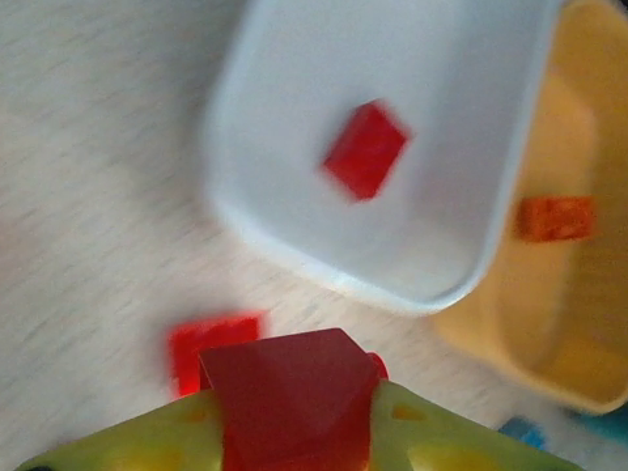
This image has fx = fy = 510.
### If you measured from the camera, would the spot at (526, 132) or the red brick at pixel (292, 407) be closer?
red brick at pixel (292, 407)

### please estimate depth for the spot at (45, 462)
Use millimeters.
63

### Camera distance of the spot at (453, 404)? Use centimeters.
34.3

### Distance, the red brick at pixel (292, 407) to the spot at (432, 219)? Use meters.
0.235

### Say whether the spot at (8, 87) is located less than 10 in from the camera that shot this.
yes

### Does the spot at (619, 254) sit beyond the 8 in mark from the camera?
yes

